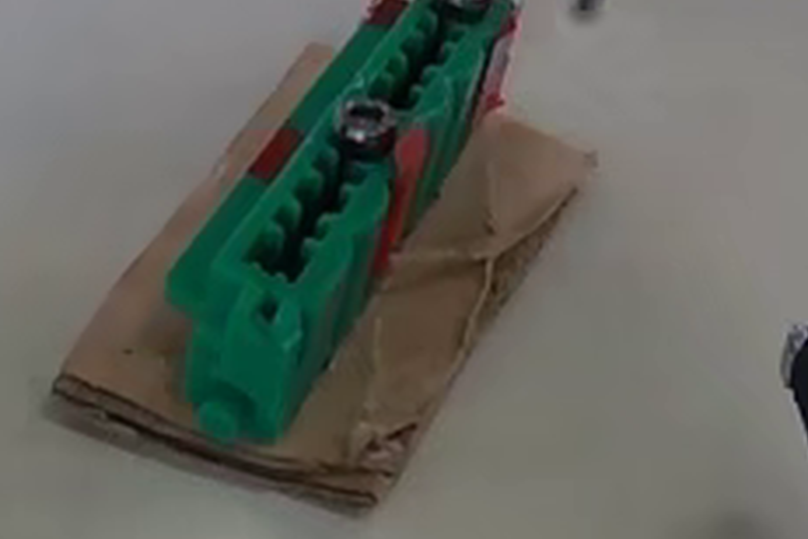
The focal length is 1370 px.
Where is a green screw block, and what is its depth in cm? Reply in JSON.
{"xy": [271, 281], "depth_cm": 9.9}
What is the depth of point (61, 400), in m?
0.107
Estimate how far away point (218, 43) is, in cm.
14.0
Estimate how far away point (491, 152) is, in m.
0.127
